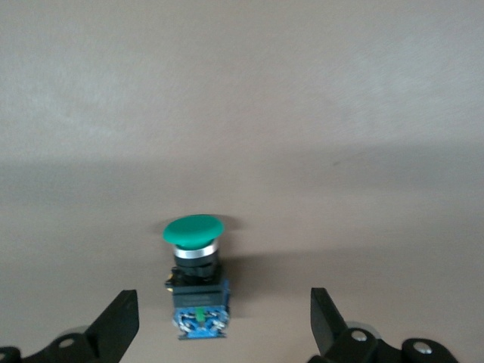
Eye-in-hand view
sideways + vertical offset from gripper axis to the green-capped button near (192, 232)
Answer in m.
Left 0.022 m, up 0.031 m
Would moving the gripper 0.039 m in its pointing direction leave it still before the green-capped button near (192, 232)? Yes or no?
No
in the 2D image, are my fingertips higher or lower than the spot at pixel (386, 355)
Higher
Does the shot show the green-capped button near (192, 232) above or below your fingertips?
Above
